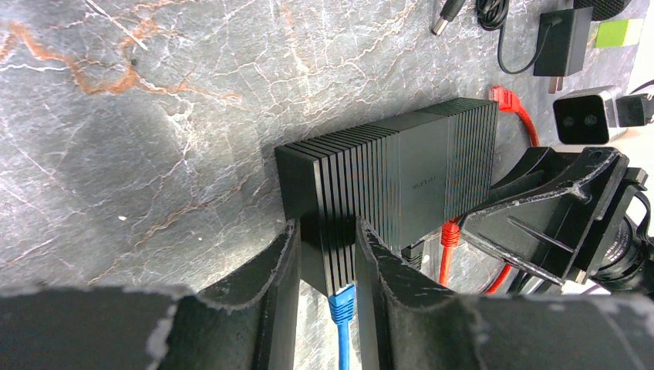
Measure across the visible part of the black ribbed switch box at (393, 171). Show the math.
Real span ≈ 6.8 cm
Opposite edges: (380, 120), (413, 242)
Span in pixels = √((413 - 380)² + (242 - 120)²) = 126 px
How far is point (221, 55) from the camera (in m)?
0.12
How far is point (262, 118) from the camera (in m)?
0.14
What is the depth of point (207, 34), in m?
0.12
